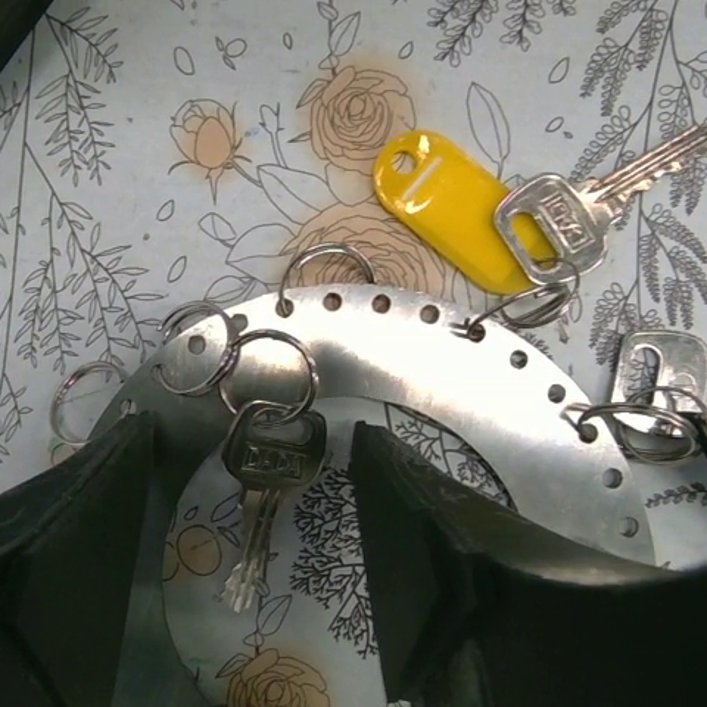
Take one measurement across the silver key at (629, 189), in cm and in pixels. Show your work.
True size ≈ 5.0 cm
Edge pixels: (512, 249), (704, 152)
Size in the image = √((704 - 512)² + (249 - 152)²) = 215 px
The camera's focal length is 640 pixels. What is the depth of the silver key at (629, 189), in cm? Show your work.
Distance = focal length × true size / size in the image = 640 × 5.0 / 215 = 14.9 cm
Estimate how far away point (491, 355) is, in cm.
14.9
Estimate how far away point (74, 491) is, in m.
0.098
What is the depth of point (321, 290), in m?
0.151
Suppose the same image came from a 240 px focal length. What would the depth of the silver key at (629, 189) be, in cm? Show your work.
Distance = focal length × true size / size in the image = 240 × 5.0 / 215 = 5.6 cm
